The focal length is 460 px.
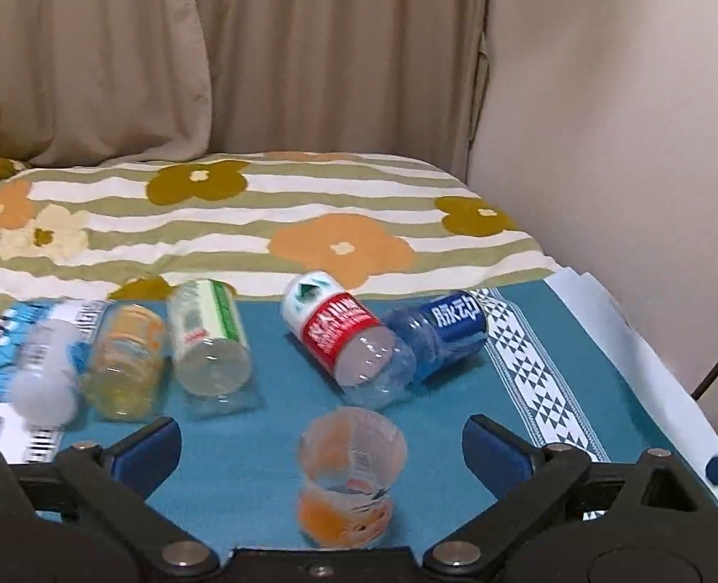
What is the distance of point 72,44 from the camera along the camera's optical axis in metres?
1.068

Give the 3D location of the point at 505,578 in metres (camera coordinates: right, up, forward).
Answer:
(0.022, -0.040, 0.053)

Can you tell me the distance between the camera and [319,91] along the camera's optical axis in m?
1.380

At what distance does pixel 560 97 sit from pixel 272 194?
77.4 cm

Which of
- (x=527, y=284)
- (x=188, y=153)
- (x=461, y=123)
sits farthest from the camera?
(x=461, y=123)

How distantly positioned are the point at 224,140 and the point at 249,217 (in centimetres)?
56.2

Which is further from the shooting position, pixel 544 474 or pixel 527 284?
pixel 527 284

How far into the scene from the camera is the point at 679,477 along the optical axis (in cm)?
7.7

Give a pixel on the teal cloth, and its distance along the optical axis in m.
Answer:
[270,383], 0.380 m

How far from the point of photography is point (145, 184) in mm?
1094

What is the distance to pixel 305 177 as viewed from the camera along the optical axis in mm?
1179

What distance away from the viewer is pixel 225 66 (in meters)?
1.284

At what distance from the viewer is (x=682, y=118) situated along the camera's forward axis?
26.78 inches

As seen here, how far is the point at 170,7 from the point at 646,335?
145.1 centimetres

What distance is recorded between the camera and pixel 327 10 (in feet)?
3.990

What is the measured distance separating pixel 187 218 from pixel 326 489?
2.913ft

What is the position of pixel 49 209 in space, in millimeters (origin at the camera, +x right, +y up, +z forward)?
(-796, 228, 983)

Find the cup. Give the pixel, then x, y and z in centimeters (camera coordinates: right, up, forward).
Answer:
[351,481], at (-0.3, -10.1, 23.1)

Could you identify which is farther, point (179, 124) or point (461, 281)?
point (179, 124)
